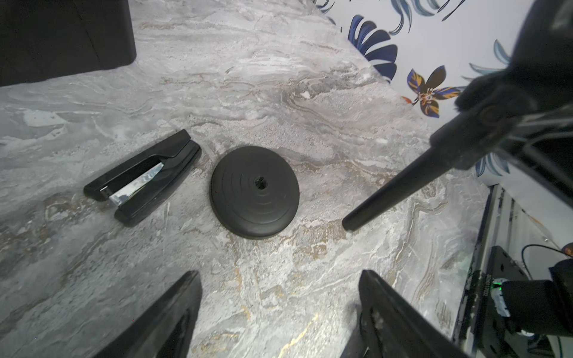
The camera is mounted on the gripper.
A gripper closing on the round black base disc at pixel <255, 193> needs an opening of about 11.0 cm.
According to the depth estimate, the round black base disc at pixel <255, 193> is 23.9 cm from the camera.
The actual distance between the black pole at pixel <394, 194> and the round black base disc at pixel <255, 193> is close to 14.8 cm.
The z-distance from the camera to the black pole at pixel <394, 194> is 14.2 cm.
